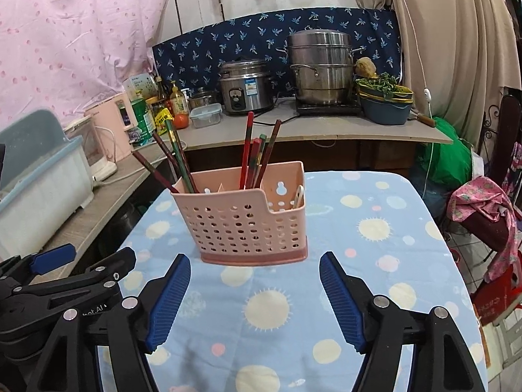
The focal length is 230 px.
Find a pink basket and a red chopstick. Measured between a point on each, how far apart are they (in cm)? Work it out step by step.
Pink basket: pixel (238, 228), depth ≈ 31.7 cm
Red chopstick: pixel (276, 128), depth ≈ 30.0 cm
Difference in the image plane ≈ 14.9 cm
Depth difference = 31.7 − 30.0 = 1.7 cm
Straight-line distance = √(difference in the image plane² + depth difference²) = √(14.9² + 1.7²) = 15.0 cm
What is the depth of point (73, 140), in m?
0.46
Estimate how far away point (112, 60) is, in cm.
80.6
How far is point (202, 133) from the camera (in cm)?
89.1
